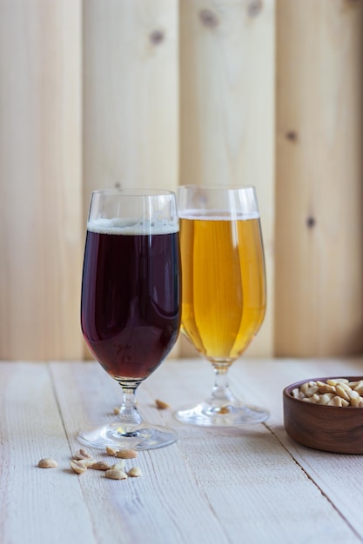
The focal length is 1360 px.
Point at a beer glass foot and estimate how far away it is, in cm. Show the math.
Position in the image: (128, 436)
Endpoints: (77, 437), (177, 436)
Size in the image = sqrt((177 - 77)^2 + (437 - 436)^2) = 100 px
True size ≈ 7.1 cm
Depth = focal length * true size / size in the image = 1360 * 7.1 / 100 = 96.6 cm
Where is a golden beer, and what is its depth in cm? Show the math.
Position in the image: (222, 283)
Endpoints: (220, 214), (224, 360)
Size in the image = sqrt((224 - 220)^2 + (360 - 214)^2) = 146 px
True size ≈ 10.8 cm
Depth = focal length * true size / size in the image = 1360 * 10.8 / 146 = 100.6 cm
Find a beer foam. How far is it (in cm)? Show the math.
Position in the image: (132, 226)
Endpoints: (87, 226), (178, 227)
Size in the image = sqrt((178 - 87)^2 + (227 - 226)^2) = 91 px
True size ≈ 6.3 cm
Depth = focal length * true size / size in the image = 1360 * 6.3 / 91 = 94.2 cm
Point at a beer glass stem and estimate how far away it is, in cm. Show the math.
Position in the image: (130, 408)
Endpoints: (127, 388), (131, 428)
Size in the image = sqrt((131 - 127)^2 + (428 - 388)^2) = 40 px
True size ≈ 3.0 cm
Depth = focal length * true size / size in the image = 1360 * 3.0 / 40 = 102.0 cm
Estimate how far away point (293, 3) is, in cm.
125.7
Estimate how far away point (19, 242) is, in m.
1.235
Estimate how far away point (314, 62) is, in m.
1.266
